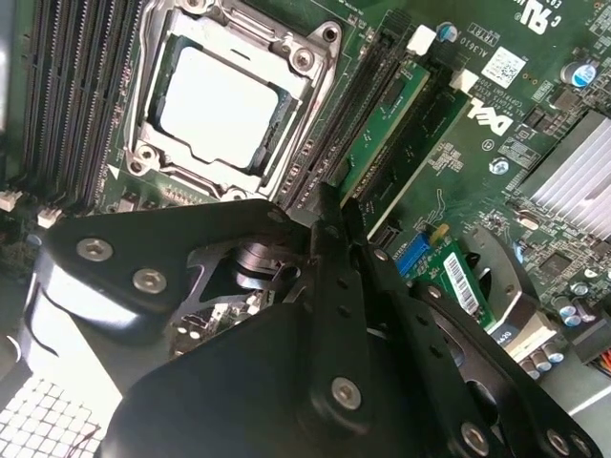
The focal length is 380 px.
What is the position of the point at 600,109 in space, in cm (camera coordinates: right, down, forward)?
(12.2, -4.8, 15.3)

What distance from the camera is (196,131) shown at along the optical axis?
166 mm

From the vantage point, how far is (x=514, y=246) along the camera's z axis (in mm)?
188

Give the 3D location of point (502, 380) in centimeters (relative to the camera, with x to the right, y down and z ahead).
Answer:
(4.9, 3.8, 9.3)

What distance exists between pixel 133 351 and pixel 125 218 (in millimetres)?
30

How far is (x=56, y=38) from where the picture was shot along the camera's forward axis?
0.155 m

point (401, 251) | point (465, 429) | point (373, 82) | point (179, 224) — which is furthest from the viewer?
point (401, 251)

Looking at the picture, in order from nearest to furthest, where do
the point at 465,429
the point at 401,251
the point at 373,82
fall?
the point at 465,429 → the point at 373,82 → the point at 401,251

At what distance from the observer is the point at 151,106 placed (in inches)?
6.50

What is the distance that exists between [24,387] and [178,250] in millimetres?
179

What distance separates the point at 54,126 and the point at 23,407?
0.140m

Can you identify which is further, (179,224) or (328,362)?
(179,224)

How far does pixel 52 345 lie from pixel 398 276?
0.306 ft

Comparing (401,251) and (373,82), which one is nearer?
(373,82)

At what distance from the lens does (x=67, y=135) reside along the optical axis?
17.8cm

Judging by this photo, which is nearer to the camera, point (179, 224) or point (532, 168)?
point (179, 224)

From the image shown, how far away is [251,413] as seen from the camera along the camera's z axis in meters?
0.061

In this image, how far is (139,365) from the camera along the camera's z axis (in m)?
0.069

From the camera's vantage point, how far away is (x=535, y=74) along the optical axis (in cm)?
14.9

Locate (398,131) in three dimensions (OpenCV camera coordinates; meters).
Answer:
(0.041, -0.041, 0.162)

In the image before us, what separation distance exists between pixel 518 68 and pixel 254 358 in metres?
0.150

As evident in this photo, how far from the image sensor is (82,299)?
0.068m

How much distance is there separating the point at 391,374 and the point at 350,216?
7.5 centimetres
